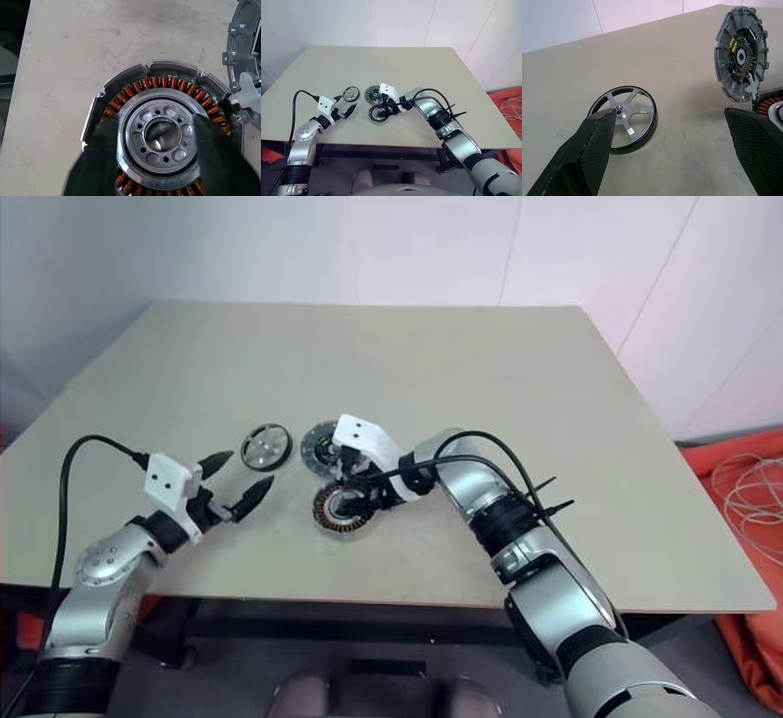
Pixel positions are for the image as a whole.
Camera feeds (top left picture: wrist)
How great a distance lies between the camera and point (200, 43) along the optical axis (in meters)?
0.17

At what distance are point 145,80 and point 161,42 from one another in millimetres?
60

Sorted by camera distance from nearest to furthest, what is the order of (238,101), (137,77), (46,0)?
1. (238,101)
2. (137,77)
3. (46,0)

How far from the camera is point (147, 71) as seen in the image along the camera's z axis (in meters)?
0.13

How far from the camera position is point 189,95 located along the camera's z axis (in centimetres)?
12.2

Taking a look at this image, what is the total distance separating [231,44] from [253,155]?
70 mm

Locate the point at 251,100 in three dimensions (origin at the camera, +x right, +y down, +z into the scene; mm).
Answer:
(58, 1, 101)

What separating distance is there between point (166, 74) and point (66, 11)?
0.13 metres

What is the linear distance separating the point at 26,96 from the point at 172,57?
0.12 metres

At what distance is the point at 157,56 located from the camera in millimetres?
170

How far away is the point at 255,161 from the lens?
0.13 meters

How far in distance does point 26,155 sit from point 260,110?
0.15m

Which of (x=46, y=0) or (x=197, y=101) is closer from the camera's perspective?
(x=197, y=101)

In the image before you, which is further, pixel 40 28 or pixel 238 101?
pixel 40 28

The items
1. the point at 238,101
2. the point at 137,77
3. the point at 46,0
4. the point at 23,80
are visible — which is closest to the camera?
the point at 238,101

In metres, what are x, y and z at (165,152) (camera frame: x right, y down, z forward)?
(0.019, 0.029, 0.114)

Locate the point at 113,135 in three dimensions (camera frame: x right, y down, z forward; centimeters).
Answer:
(-0.6, 1.4, 8.1)

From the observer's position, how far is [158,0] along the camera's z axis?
0.633 ft

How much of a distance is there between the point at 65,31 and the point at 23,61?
0.152ft

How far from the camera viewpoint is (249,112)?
0.343 ft

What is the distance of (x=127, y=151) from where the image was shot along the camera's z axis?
11.7cm

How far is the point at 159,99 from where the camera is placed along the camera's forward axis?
4.78 inches

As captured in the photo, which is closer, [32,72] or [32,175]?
[32,175]
